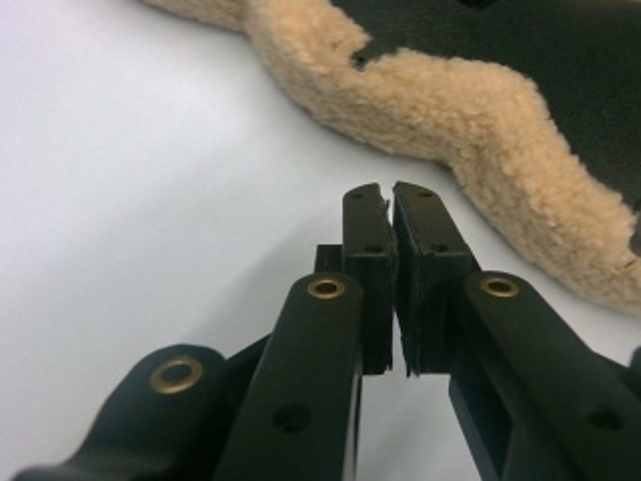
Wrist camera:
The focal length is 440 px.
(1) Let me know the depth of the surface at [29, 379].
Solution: 0.116 meters
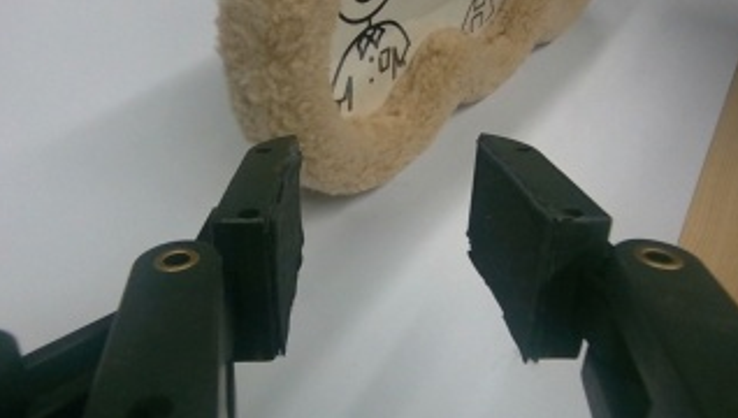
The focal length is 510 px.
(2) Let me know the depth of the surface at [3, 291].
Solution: 0.151 meters
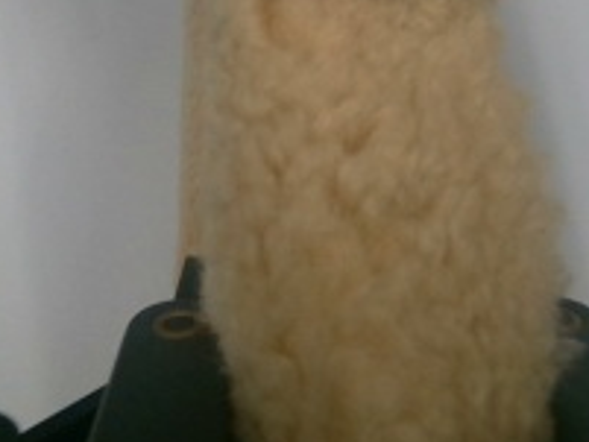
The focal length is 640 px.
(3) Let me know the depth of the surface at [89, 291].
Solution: 0.206 meters
